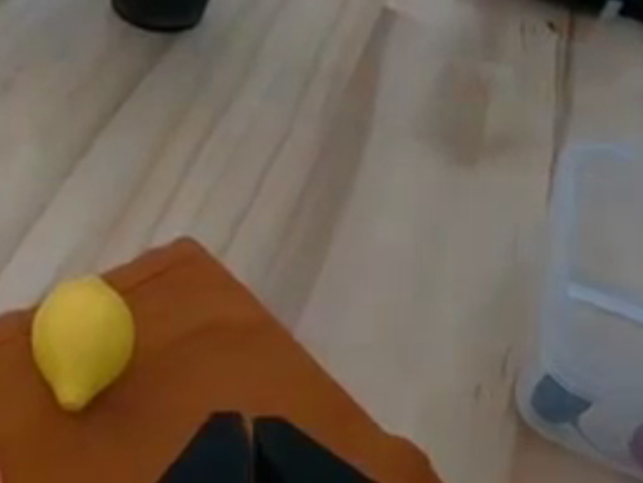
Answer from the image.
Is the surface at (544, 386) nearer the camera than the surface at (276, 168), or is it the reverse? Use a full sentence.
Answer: Between the surface at (544, 386) and the surface at (276, 168), the one that comes first in depth is the surface at (544, 386).
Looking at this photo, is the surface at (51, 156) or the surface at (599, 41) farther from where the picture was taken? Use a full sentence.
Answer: Depth comparison of the surface at (51, 156) and the surface at (599, 41): the farther is the surface at (599, 41).
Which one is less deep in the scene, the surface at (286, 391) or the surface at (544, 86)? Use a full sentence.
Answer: Weighing the surface at (286, 391) against the surface at (544, 86) for camera distance, the nearer is the surface at (286, 391).
